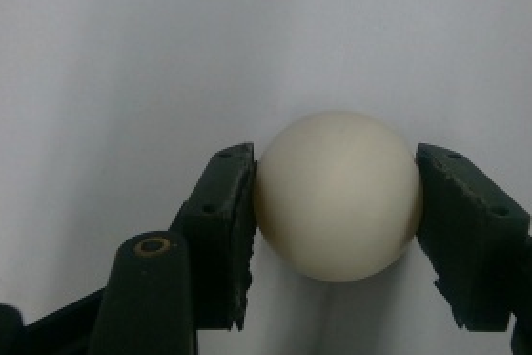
Measured side to side, is the cream-white ball larger than 6.2 cm?
No
